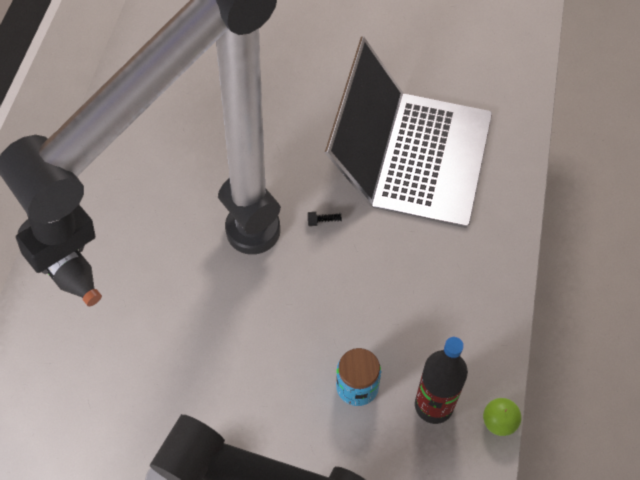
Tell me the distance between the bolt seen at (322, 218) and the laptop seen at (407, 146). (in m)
0.27 m

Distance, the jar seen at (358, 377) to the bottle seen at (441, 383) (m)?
0.17 m

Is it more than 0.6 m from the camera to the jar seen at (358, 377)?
yes

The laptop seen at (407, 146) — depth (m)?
1.96 m

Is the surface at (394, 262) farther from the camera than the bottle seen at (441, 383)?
yes

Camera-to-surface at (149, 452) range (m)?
1.64 m

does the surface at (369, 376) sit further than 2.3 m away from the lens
no

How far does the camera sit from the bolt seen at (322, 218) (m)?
1.86 m

